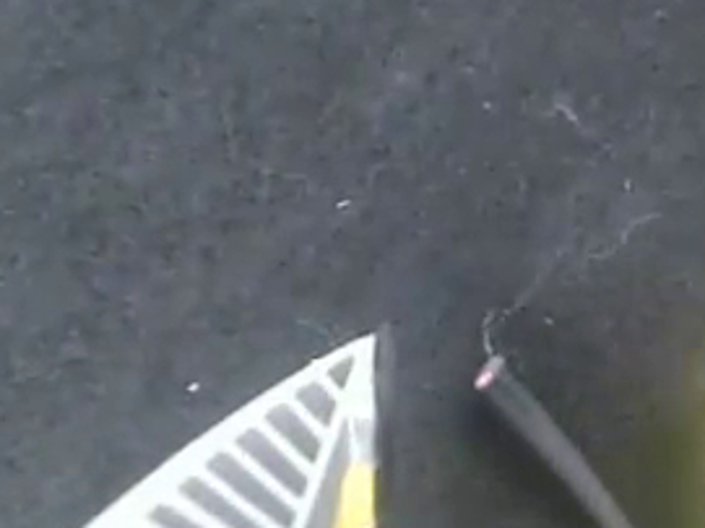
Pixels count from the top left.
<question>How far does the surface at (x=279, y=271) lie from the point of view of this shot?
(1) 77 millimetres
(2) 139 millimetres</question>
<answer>2</answer>
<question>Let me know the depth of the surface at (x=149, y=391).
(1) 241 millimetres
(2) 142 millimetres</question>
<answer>2</answer>
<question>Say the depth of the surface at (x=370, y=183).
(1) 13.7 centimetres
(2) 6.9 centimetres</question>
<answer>1</answer>
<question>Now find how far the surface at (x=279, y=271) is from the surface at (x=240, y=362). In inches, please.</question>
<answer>0.5 inches</answer>
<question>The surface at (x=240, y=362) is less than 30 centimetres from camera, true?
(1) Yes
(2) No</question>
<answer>1</answer>
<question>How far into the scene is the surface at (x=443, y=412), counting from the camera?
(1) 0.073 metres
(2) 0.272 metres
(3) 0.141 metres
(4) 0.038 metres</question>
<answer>3</answer>
